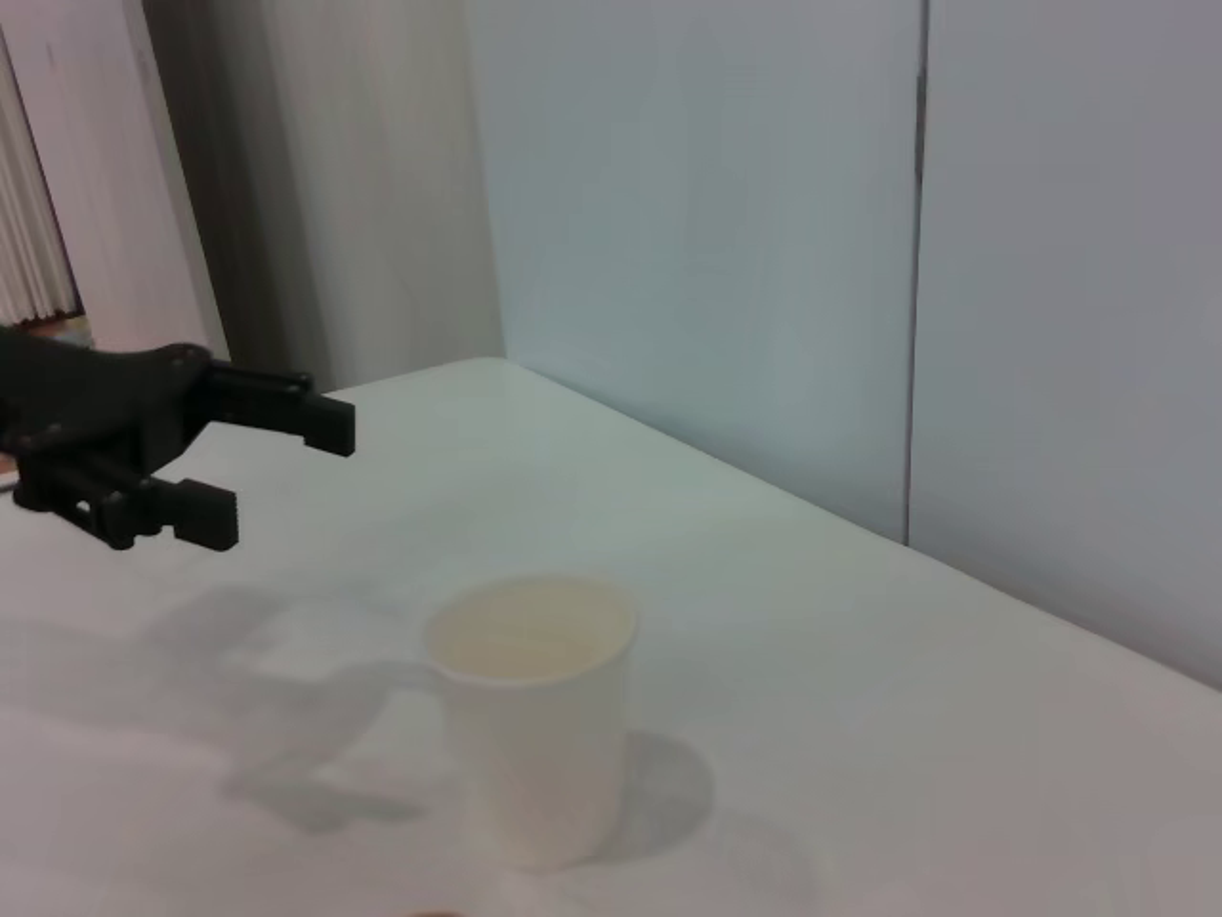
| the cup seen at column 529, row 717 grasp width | 6.0 cm |
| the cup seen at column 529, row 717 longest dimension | 9.9 cm |
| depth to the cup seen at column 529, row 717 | 36.8 cm |
